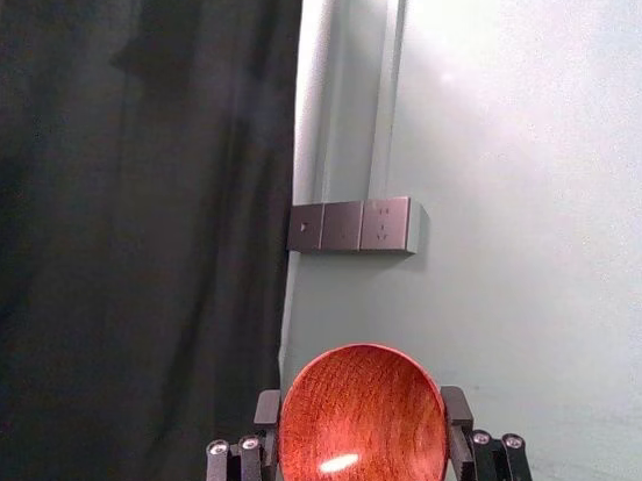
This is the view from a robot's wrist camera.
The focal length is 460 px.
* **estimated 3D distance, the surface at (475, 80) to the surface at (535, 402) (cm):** 48
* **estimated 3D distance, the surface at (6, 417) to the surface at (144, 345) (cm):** 20
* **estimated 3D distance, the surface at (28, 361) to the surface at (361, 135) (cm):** 65
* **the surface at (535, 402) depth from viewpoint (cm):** 59
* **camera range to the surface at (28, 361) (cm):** 67
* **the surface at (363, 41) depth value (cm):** 88
